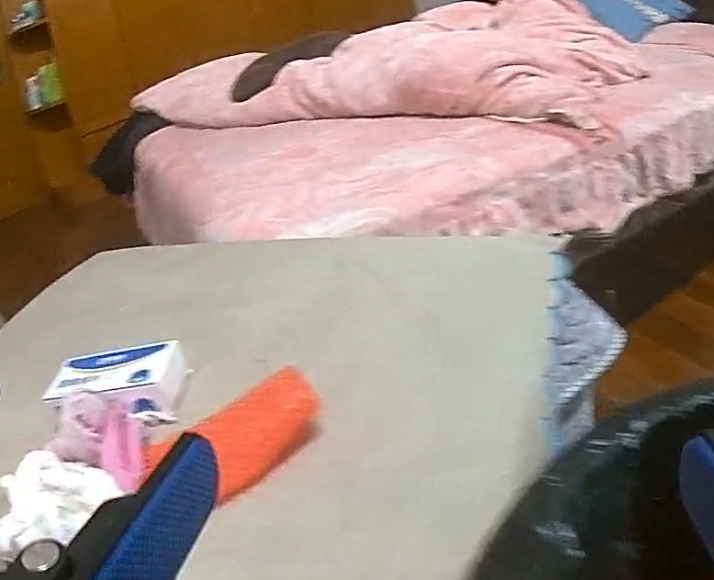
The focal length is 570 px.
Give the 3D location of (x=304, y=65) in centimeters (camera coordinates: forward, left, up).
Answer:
(133.0, 14.6, 55.7)

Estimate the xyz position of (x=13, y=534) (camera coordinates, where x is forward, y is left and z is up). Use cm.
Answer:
(26.6, 21.1, -14.2)

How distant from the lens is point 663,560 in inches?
10.13

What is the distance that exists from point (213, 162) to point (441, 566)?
1.031m

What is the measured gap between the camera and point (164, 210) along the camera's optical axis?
48.43 inches

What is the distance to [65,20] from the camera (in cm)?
255.5

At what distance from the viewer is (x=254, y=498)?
30.4 centimetres

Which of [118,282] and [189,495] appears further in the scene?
[118,282]

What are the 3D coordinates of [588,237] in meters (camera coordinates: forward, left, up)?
(0.982, -0.428, 0.099)

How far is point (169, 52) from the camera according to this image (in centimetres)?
291.9

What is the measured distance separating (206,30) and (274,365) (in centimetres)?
311.1

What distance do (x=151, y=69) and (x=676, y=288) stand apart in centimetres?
289.9

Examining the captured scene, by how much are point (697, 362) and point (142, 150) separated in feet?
5.272

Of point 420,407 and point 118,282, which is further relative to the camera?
point 118,282

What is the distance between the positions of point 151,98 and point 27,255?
4.146ft

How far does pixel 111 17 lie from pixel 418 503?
322.8 cm

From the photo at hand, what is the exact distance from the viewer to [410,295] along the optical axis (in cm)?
45.8

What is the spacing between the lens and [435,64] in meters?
1.084

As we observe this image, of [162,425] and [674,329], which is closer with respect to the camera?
[162,425]

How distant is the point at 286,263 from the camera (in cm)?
55.2

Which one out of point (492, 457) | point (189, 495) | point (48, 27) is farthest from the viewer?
point (48, 27)

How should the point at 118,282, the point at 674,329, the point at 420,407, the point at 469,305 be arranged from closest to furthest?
1. the point at 420,407
2. the point at 469,305
3. the point at 118,282
4. the point at 674,329

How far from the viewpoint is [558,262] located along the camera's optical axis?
46.6 centimetres
